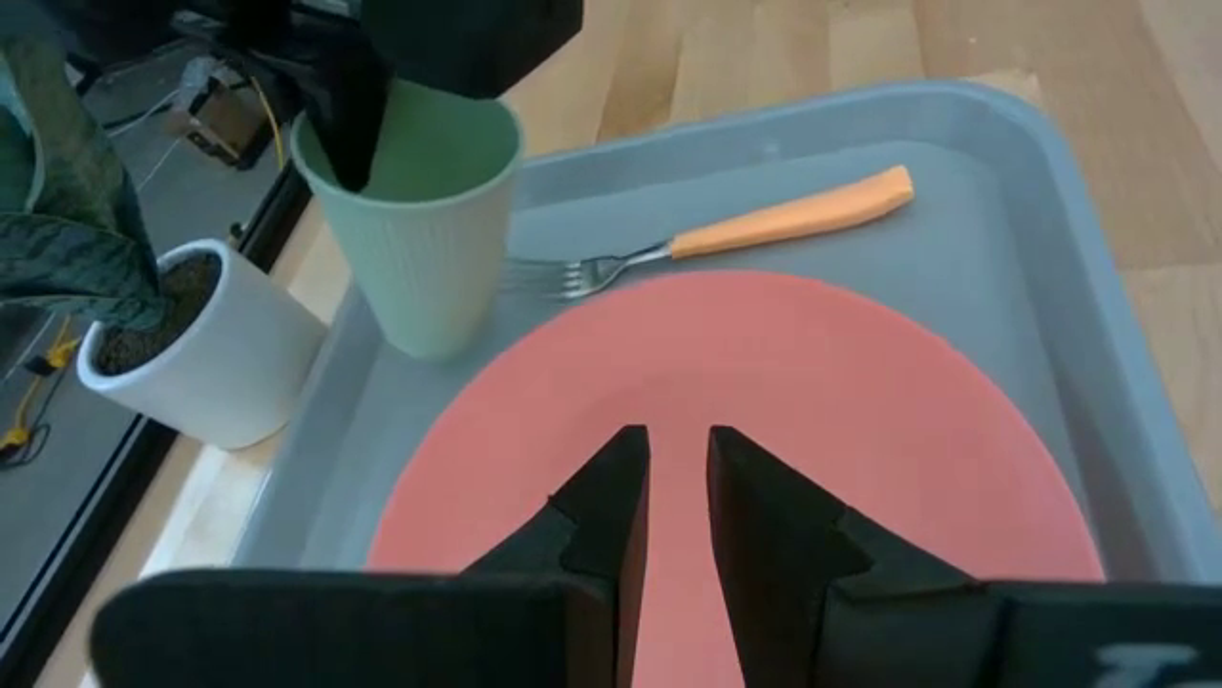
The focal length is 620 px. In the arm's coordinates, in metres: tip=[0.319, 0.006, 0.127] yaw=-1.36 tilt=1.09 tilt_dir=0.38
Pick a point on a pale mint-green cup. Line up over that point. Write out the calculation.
Pale mint-green cup: at (430, 220)
Where the gripper would land: (768, 649)
Offset right in the picture ≈ -0.084 m
Offset up in the picture ≈ 0.116 m
Picture right, in the arm's axes = (cos(yaw), sin(yaw)) = (cos(-1.36), sin(-1.36)) = (0.209, -0.978)
Picture up, in the arm's axes = (-sin(yaw), cos(yaw)) = (0.978, 0.209)
Move = offset right × picture right + offset up × picture up = -0.084 × (0.209, -0.978) + 0.116 × (0.978, 0.209) = (0.096, 0.106) m
New position = tip + move = (0.319, 0.006) + (0.096, 0.106) = (0.415, 0.112) m
Length of the move = √(0.096² + 0.106²) = 0.143 m
Lined up before moving (within 0.02 m)? 0.143 ≥ 0.02, so no
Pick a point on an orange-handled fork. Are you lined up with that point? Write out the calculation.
Orange-handled fork: at (764, 228)
Where the gripper would land: (768, 649)
Offset right in the picture ≈ 0.029 m
Offset up in the picture ≈ 0.177 m
Picture right, in the arm's axes = (cos(yaw), sin(yaw)) = (cos(-1.36), sin(-1.36)) = (0.209, -0.978)
Picture up, in the arm's axes = (-sin(yaw), cos(yaw)) = (0.978, 0.209)
Move = offset right × picture right + offset up × picture up = 0.029 × (0.209, -0.978) + 0.177 × (0.978, 0.209) = (0.179, 0.009) m
New position = tip + move = (0.319, 0.006) + (0.179, 0.009) = (0.498, 0.015) m
Length of the move = √(0.179² + 0.009²) = 0.179 m
Lined up (within 0.02 m)? 0.179 ≥ 0.02, so no
